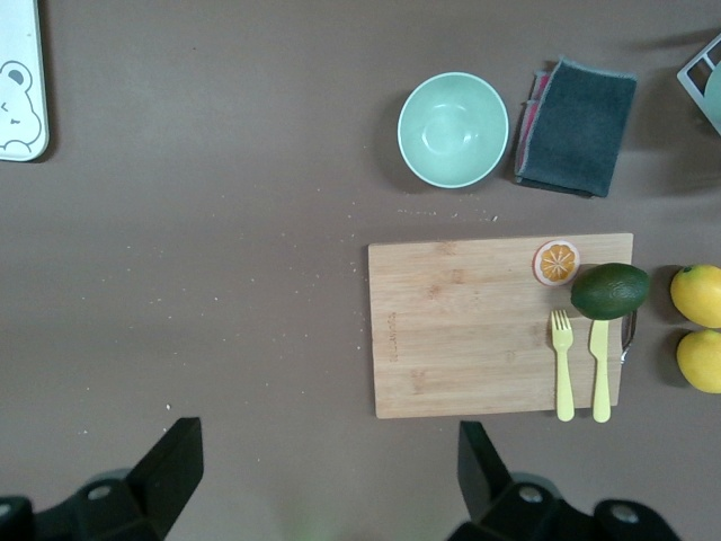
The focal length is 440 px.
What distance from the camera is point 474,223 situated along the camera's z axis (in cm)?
54.0

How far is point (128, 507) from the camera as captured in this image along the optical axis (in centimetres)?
10.2

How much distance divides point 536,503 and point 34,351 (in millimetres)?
679

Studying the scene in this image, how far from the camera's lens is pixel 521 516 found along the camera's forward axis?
0.316ft

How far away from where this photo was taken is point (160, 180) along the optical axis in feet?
1.735

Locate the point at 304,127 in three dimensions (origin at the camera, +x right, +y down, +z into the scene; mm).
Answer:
(-69, -171, 516)

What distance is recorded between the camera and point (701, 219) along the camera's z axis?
0.538 m

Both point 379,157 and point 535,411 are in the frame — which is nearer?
point 379,157

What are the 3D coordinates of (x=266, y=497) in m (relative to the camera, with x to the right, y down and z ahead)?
(-0.141, 0.327, 0.629)

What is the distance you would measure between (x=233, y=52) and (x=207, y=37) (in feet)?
0.108

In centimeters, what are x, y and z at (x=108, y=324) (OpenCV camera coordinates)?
(-33.5, 6.8, 57.0)

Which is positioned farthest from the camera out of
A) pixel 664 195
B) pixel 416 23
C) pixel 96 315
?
pixel 96 315

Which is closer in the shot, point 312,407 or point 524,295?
point 524,295

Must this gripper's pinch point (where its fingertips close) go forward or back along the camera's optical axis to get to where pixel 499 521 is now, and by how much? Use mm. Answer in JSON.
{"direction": "back", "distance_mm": 69}

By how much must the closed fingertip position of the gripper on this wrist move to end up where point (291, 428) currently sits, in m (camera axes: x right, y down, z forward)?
(-0.089, 0.157, 0.440)

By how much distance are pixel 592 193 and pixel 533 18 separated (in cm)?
21.1

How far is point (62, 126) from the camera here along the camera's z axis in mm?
515

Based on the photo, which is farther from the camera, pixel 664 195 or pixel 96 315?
pixel 96 315

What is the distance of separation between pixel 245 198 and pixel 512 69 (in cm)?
35.0

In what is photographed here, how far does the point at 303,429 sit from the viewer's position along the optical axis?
0.604 meters

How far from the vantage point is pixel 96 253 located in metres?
0.549

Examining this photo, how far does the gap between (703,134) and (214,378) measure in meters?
0.685

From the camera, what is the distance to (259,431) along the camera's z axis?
0.604 meters

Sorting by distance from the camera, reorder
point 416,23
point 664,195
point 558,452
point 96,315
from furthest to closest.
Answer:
point 558,452
point 96,315
point 664,195
point 416,23

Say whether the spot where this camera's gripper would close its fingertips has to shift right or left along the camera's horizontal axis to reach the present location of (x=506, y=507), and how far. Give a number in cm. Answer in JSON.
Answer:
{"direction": "right", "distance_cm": 4.4}

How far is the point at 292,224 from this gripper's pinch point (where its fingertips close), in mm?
403

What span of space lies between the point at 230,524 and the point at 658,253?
0.702 metres
